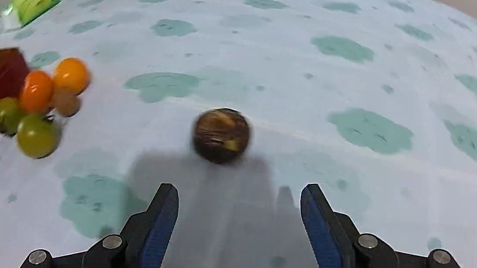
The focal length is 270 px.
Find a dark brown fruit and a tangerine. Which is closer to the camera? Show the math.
Dark brown fruit: pixel (222, 132), depth ≈ 16.1 cm
Tangerine: pixel (38, 89), depth ≈ 18.8 cm
Compare the depths: 16.1 < 18.8
Answer: dark brown fruit
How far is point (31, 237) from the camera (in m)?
0.124
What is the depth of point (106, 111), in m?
0.207
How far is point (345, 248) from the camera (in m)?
0.071
